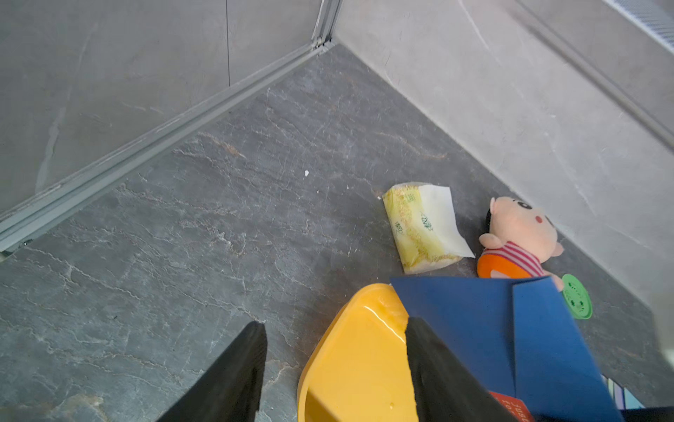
If you pull the plush doll at (517, 234) toward the centre of the photo, on which side of it are you, right or left? left
Would the yellow tissue pack at (423, 228) survive a crop that discards everything to the right of the gripper? no
